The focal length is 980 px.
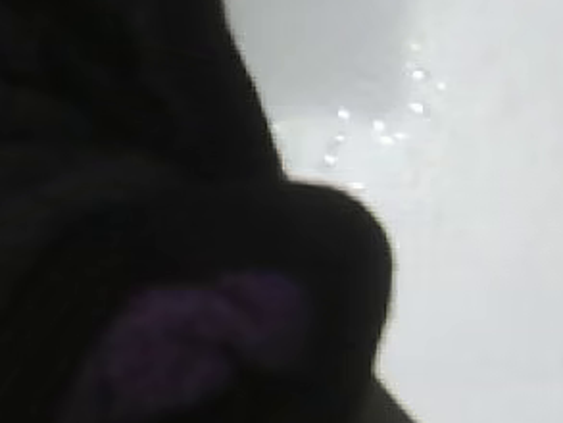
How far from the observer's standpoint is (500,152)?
0.503ft

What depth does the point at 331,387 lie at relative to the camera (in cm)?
9.6

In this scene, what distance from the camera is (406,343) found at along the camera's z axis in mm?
162

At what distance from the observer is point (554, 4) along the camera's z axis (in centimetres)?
14.4

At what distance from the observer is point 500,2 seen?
0.467ft

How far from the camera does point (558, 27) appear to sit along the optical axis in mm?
146

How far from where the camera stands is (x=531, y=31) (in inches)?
5.71

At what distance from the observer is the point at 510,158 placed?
6.06 inches

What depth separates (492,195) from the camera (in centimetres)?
15.6
